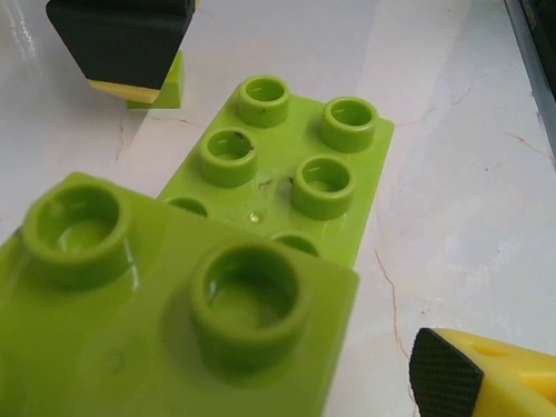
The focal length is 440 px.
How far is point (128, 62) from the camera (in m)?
0.20
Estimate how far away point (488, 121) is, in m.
0.24
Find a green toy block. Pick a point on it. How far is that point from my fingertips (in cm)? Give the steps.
Where the fingertips would meet: at (231, 351), depth ≈ 9.4 cm
Green toy block: at (284, 167), depth ≈ 7.5 cm
Ahead = object depth − fingertip depth = 7.5 − 9.4 = -1.9 cm
Right of the fingertips ≈ 0.9 cm
Down from the fingertips ≈ -3.8 cm
Straight-line distance = √(ahead² + right² + down²) = √((-1.9)² + 0.9² + (-3.8)²) = 4.3 cm
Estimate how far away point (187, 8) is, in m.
0.18
